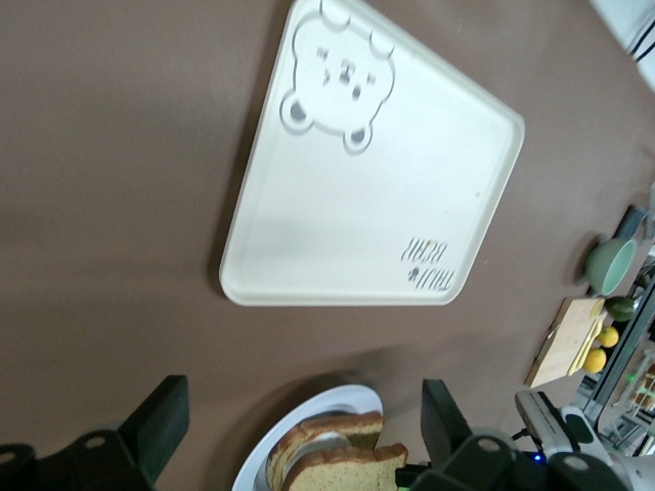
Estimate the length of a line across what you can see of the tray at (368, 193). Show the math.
True size ≈ 27.7 cm
Edge pixels: (343, 305), (415, 41)
Size in pixels = sqrt((415 - 343)^2 + (305 - 41)^2) = 274 px
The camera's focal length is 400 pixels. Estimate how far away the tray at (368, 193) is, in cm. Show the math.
Distance = focal length * true size / size in pixels = 400 * 27.7 / 274 = 40.4 cm
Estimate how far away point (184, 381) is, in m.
0.149
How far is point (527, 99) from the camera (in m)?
0.517
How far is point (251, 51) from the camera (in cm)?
28.8
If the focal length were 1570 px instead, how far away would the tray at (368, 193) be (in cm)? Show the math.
Distance = focal length * true size / size in pixels = 1570 * 27.7 / 274 = 158.7 cm
